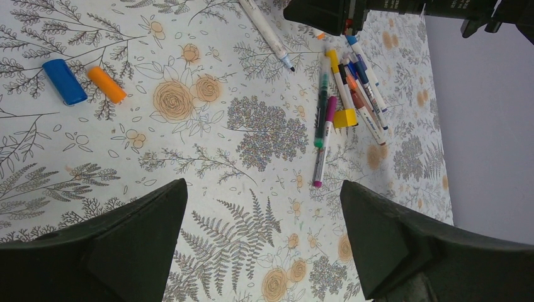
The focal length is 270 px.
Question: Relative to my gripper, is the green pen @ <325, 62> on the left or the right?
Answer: Right, as far as I can tell.

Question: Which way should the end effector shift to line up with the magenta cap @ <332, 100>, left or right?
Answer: Right, no doubt.

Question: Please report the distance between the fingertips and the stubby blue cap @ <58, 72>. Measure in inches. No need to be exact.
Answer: The gap is 7 in.

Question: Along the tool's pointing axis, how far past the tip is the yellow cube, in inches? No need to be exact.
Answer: 9 in from the fingertips.

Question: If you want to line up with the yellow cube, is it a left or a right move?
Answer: Easy: right.

